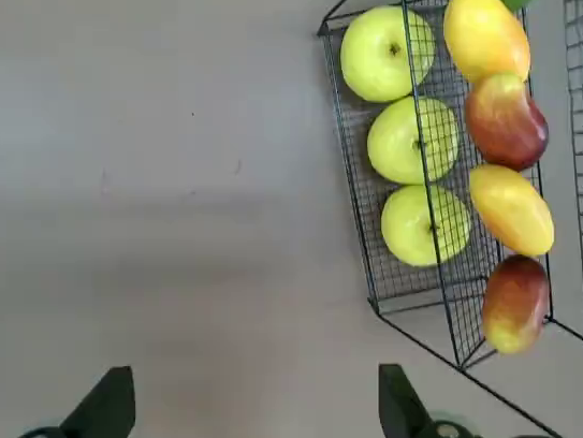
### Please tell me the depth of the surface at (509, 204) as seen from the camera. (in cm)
40.5cm from the camera.

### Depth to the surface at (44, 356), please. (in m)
Depth: 0.627m.

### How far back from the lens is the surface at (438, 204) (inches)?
Estimated at 20.6in.

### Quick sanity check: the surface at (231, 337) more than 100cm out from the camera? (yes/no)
No

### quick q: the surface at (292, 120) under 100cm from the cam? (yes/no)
Yes

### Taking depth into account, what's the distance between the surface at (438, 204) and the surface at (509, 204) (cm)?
I'd say 12.0cm.

